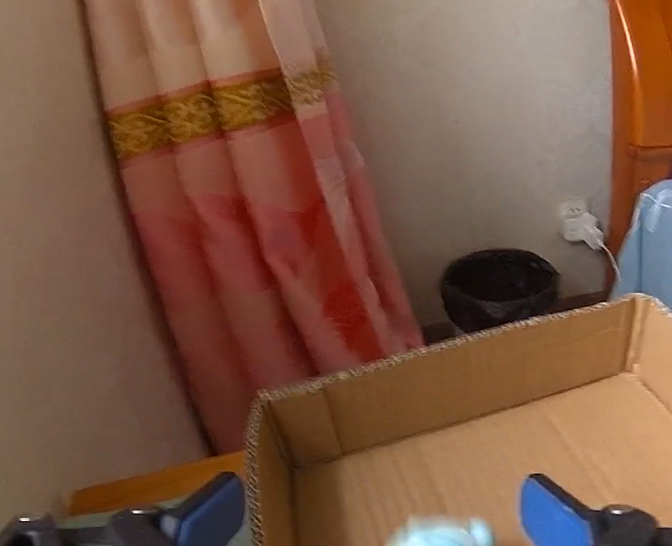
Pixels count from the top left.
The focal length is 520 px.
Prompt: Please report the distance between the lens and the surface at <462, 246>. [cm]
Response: I'd say 114 centimetres.

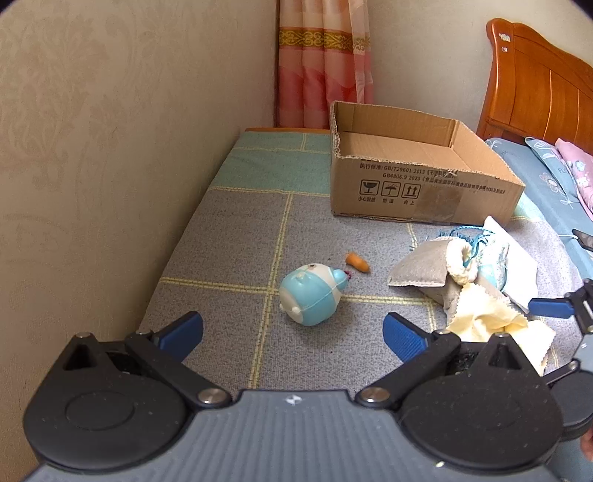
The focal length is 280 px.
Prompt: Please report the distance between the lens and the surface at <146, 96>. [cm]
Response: I'd say 20 centimetres.

